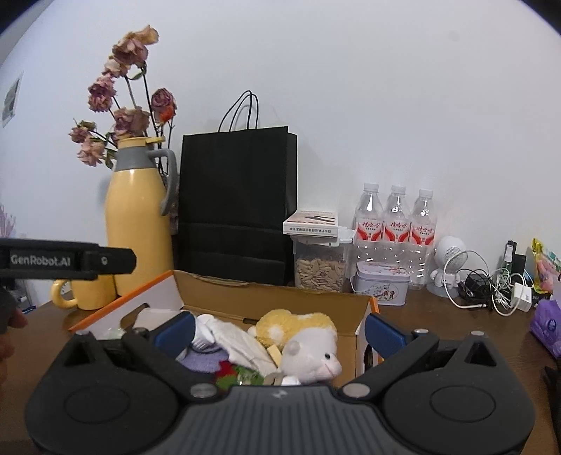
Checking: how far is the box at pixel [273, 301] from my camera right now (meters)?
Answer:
0.390 meters.
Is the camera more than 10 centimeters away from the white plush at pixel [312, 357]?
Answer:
Yes.
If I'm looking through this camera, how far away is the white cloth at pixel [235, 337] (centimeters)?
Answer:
25.0 centimeters.
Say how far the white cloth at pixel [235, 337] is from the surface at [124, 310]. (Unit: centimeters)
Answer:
17.8 centimeters.
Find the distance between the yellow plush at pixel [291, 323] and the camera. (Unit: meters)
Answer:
0.312 meters.
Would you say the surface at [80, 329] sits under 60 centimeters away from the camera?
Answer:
Yes.
